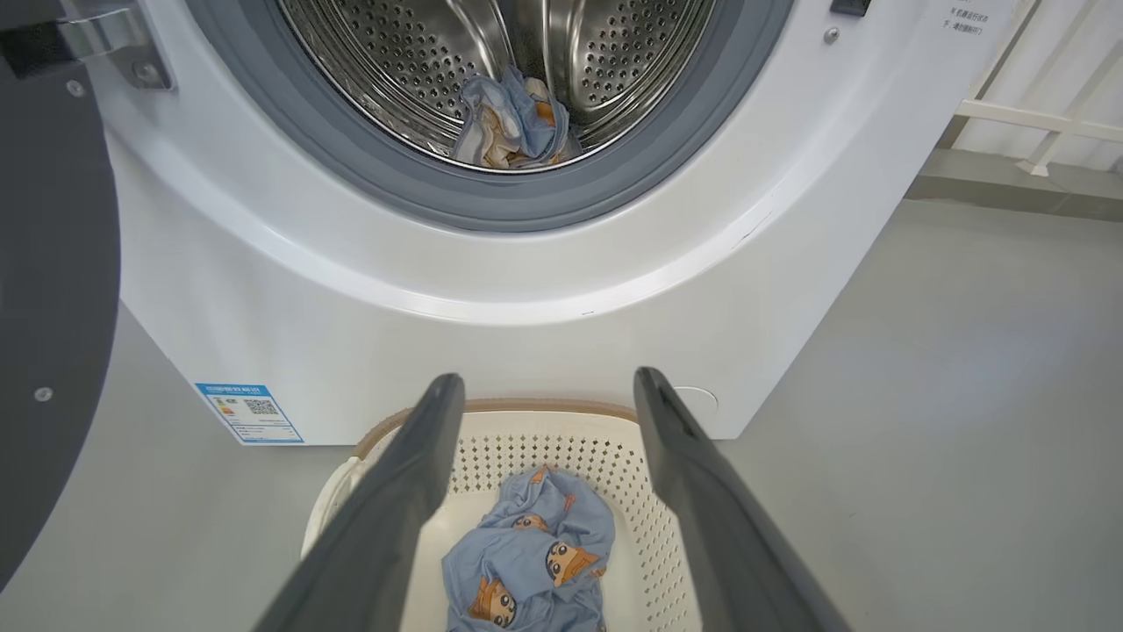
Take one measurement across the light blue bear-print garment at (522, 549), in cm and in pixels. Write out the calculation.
Physical size ≈ 14.3 cm
Edges: (451, 549), (610, 549)
Apparent size = 610 - 451 = 159 px
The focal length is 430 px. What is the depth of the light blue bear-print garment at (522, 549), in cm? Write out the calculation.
Distance = focal length * physical size / apparent size = 430 * 14.3 / 159 = 38.7 cm
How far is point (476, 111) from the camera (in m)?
0.448
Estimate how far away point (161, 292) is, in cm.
30.3
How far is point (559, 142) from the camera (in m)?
0.450
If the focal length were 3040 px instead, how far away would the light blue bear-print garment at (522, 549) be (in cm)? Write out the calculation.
Distance = focal length * physical size / apparent size = 3040 * 14.3 / 159 = 273.4 cm
